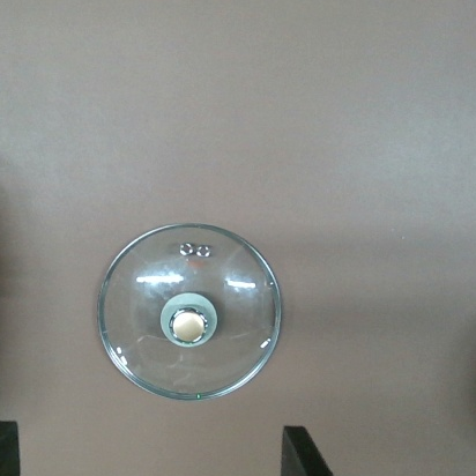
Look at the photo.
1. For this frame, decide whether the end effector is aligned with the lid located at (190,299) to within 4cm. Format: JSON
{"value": true}
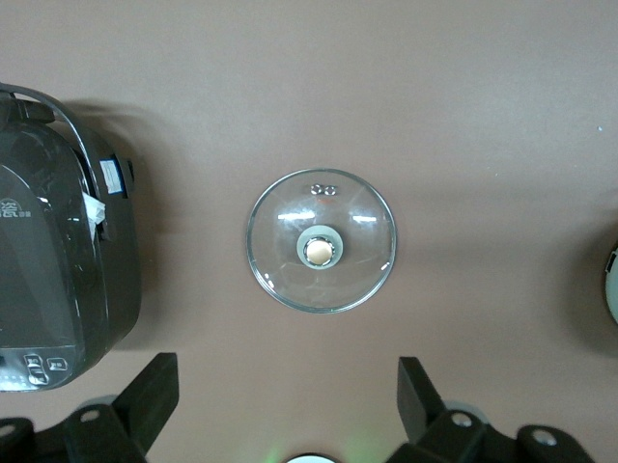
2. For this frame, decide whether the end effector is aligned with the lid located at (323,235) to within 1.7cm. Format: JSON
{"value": false}
